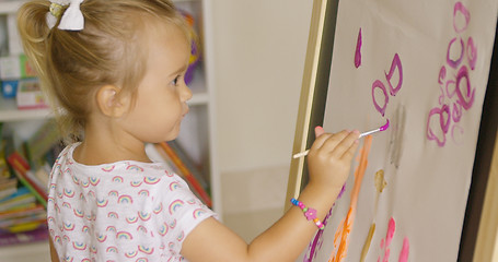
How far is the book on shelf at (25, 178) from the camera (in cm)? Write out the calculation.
Endpoints: (11, 153), (46, 203)
Real span ≈ 19.0 cm
Span in pixels = √((46 − 11)² + (203 − 153)²) = 61 px
Focal length ≈ 600 px
Depth = focal length × real span / span in pixels = 600 × 19.0 / 61 = 186.9 cm
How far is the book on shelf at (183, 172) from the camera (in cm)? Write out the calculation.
Endpoints: (160, 143), (212, 206)
Real span ≈ 26.4 cm
Span in pixels = √((212 − 160)² + (206 − 143)²) = 82 px
Depth = focal length × real span / span in pixels = 600 × 26.4 / 82 = 193.2 cm
